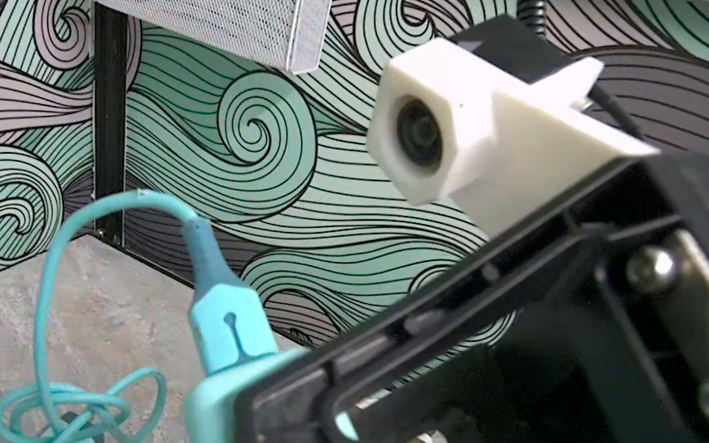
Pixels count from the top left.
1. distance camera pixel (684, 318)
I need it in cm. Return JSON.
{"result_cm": 9.0}
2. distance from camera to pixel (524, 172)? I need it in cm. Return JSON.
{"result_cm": 15.3}
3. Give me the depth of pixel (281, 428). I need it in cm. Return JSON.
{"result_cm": 7.8}
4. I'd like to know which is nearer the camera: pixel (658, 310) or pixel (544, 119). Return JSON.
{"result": "pixel (658, 310)"}
